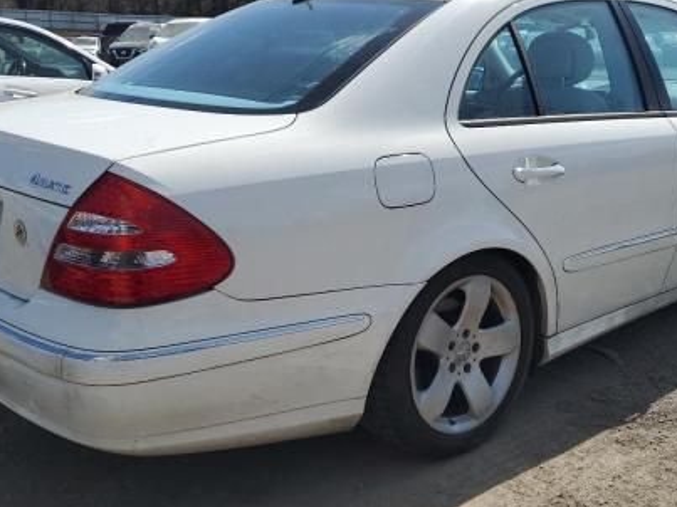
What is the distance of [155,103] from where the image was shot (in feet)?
9.21

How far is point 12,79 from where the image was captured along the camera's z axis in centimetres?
694

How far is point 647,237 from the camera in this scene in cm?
335

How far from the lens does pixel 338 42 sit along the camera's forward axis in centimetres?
286

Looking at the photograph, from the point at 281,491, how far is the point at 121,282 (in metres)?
0.97

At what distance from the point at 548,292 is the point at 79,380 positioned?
5.40 feet

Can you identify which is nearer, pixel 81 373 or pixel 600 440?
pixel 81 373

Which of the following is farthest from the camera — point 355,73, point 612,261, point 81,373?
point 612,261

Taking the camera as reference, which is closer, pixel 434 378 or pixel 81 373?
pixel 81 373

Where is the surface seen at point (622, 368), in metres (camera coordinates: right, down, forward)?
(1.22, 0.50, 3.60)

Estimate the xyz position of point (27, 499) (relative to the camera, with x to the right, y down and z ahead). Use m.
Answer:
(-0.97, 0.77, 2.73)

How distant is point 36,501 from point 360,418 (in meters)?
1.04

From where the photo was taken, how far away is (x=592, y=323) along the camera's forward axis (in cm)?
329

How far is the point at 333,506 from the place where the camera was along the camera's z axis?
2.66 meters

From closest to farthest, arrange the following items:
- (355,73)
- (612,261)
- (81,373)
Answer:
(81,373)
(355,73)
(612,261)

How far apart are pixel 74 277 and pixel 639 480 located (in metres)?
1.88

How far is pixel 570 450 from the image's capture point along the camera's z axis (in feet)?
9.70

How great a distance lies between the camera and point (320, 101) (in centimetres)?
255

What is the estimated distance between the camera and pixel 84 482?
2.82 metres

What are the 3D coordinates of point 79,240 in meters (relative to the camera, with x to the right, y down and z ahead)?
(-0.66, -0.03, 2.22)

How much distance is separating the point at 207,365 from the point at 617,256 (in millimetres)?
1760

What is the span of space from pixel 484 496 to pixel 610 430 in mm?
683

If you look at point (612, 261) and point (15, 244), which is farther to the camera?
point (612, 261)
